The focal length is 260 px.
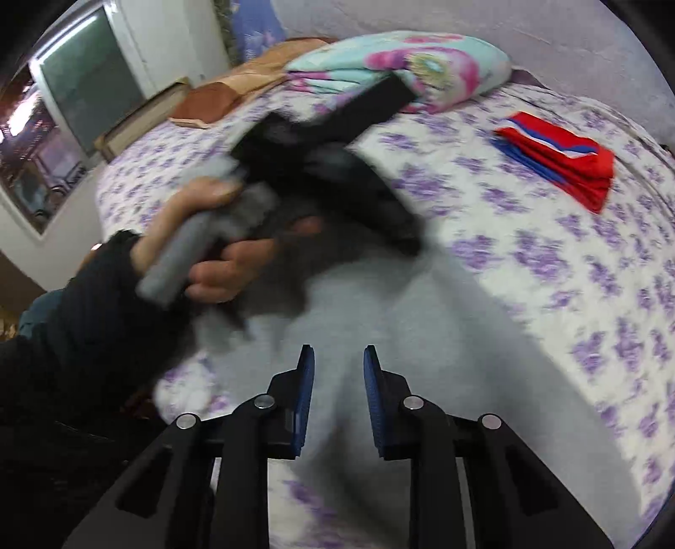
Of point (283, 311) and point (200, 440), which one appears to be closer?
point (200, 440)

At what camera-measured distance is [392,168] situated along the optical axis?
29.5 cm

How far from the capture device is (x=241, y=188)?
137mm

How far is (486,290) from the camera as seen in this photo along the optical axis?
0.203 meters

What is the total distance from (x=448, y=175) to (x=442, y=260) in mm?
145

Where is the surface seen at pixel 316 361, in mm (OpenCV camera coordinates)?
(-17, 57, 195)

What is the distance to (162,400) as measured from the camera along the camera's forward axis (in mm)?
195

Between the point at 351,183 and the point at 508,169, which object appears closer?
the point at 351,183

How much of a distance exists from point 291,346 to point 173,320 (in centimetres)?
11.2

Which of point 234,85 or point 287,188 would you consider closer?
point 287,188

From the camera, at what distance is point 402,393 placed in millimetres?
90

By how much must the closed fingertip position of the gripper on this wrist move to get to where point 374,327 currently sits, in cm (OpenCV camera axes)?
(2.7, -0.5, 7.3)

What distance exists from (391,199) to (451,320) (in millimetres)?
110

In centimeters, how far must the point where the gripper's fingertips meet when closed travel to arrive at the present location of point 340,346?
7.0

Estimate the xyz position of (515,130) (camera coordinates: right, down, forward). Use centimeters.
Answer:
(27.3, -24.4, 27.7)

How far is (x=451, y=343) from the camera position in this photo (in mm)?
184

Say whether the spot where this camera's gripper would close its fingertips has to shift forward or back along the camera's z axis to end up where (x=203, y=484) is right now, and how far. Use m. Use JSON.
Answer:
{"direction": "back", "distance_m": 0.075}

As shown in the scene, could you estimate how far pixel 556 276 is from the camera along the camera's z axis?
0.196 metres

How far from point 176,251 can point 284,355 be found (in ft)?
0.380

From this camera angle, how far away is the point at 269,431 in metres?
0.071

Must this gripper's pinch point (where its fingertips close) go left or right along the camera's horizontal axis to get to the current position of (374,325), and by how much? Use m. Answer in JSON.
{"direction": "right", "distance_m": 0.027}

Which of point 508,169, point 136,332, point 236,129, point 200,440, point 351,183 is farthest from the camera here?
point 236,129

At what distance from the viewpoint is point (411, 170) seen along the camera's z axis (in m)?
0.296

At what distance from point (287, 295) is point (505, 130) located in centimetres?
38.9

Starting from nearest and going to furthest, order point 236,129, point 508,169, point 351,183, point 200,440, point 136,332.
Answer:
point 200,440, point 351,183, point 136,332, point 508,169, point 236,129

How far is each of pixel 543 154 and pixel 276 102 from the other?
551 mm

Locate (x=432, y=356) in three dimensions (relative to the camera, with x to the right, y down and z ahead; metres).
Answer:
(0.071, 0.051, 0.183)
